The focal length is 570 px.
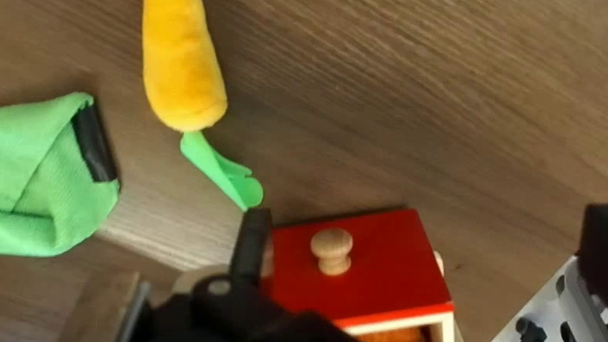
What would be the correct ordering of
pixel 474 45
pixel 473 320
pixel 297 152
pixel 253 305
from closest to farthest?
1. pixel 253 305
2. pixel 474 45
3. pixel 297 152
4. pixel 473 320

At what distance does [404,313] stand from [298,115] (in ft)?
0.442

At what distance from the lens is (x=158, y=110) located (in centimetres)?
30.1

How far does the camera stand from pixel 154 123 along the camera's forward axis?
341 millimetres

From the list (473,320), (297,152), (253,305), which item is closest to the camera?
(253,305)

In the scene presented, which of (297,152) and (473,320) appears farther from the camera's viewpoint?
(473,320)

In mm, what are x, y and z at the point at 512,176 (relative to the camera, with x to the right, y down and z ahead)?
(136, 3, 363)

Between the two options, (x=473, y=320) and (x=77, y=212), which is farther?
(x=473, y=320)

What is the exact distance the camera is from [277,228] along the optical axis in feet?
1.241

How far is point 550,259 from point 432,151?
0.424ft

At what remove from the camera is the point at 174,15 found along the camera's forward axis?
281 mm

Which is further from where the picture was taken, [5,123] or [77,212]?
[77,212]

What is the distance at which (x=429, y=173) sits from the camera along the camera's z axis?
0.362 m

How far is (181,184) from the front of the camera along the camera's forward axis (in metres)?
0.363

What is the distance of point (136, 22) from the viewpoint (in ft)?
1.023

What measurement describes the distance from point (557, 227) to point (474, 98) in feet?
0.395

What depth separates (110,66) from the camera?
324mm

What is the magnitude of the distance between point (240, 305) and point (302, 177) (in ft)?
0.832

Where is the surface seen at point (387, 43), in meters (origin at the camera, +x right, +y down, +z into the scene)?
(0.047, -0.072, 0.318)

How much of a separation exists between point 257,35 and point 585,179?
231 mm

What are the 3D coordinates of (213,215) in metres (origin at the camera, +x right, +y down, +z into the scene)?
(-0.058, 0.029, 0.374)

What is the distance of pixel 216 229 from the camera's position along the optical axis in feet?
1.246

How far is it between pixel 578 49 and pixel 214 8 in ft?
0.681
